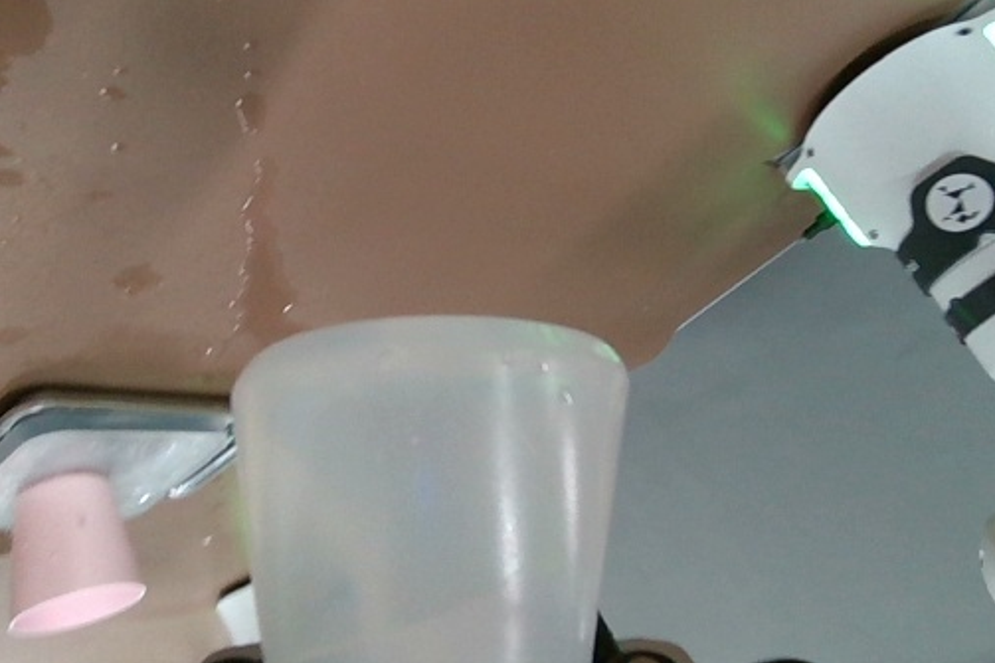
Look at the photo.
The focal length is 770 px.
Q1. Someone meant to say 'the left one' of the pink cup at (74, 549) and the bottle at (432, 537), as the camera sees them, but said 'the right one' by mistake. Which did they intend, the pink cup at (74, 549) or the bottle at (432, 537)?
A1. the pink cup

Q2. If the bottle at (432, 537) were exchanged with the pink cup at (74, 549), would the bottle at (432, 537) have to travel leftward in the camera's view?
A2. yes

